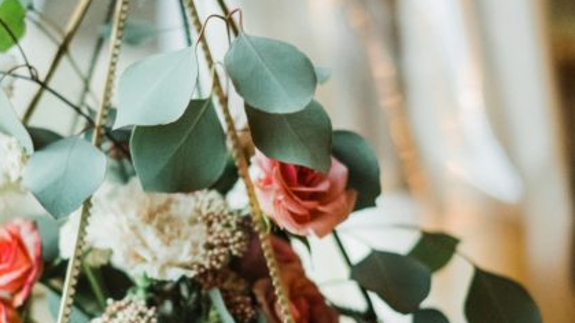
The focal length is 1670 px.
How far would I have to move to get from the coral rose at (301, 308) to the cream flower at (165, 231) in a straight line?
approx. 5.7 cm
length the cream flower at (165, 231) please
approx. 5.5 cm
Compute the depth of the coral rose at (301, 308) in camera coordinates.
approx. 58.5 cm
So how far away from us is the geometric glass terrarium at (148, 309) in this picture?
approx. 56.8 cm
